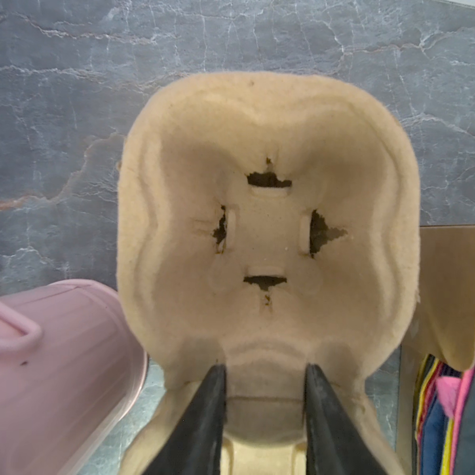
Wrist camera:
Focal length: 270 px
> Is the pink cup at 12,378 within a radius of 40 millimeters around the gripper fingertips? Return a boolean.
False
